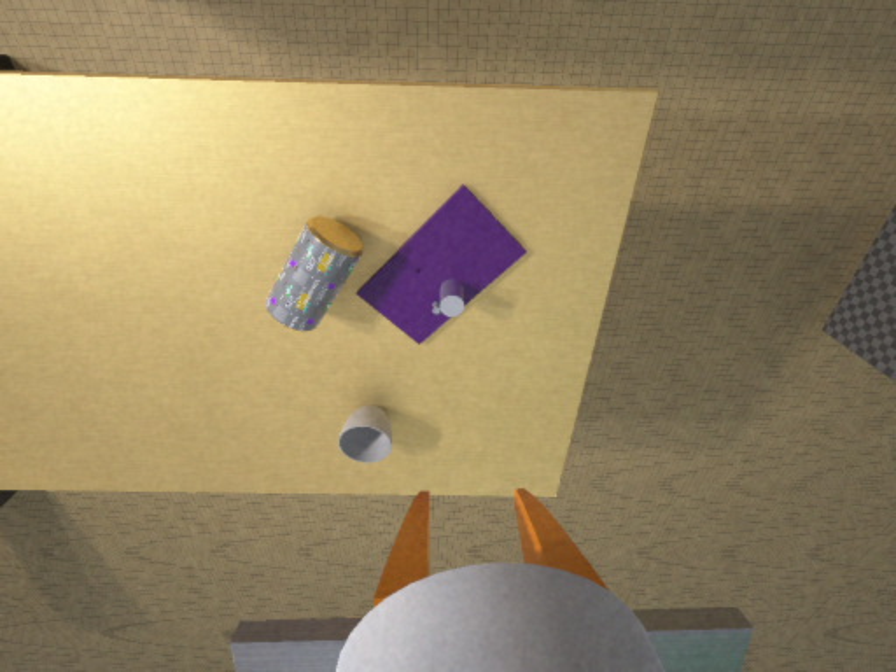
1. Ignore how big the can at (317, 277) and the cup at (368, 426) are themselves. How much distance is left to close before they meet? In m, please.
0.15
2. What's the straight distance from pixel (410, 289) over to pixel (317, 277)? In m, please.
0.12
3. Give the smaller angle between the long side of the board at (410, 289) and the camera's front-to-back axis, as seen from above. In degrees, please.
45
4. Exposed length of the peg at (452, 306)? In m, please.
0.04
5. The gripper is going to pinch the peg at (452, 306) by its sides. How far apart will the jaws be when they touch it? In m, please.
0.03
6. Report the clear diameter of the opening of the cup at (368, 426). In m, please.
0.07
